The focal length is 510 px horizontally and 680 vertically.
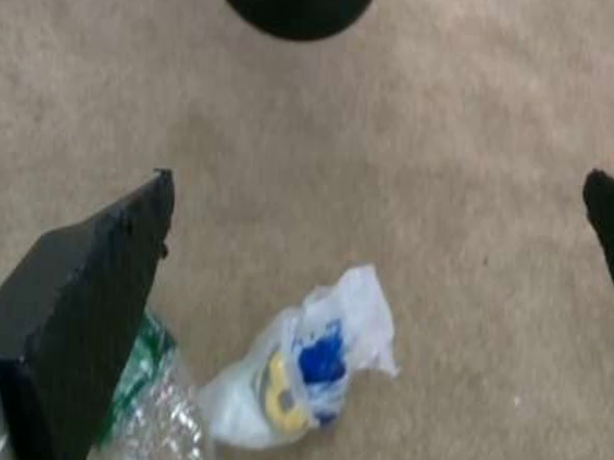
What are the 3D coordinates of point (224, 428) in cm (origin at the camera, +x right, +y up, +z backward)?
(-6.0, -10.9, -38.4)

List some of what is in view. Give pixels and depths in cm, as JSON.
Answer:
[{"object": "cup", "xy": [305, 366], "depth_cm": 40.4}]

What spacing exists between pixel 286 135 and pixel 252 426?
25.6 centimetres

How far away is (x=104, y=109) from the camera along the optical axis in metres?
0.498

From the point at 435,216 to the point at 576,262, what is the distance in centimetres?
20.5

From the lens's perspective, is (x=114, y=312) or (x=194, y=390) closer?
(x=114, y=312)

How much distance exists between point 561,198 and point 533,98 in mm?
137

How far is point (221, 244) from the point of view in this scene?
1.584 ft

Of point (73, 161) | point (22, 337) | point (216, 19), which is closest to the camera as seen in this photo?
point (22, 337)

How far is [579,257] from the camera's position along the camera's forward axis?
632 mm

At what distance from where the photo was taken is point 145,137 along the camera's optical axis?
50.1cm

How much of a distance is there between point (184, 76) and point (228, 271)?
0.177m

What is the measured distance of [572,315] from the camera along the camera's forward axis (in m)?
0.589

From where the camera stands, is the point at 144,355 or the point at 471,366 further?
the point at 471,366

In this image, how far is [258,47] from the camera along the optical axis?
23.45 inches

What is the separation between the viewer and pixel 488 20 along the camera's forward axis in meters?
0.783

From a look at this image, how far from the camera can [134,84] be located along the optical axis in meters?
0.521

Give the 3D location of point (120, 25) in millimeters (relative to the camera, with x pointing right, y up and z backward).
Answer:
(-198, 164, -544)
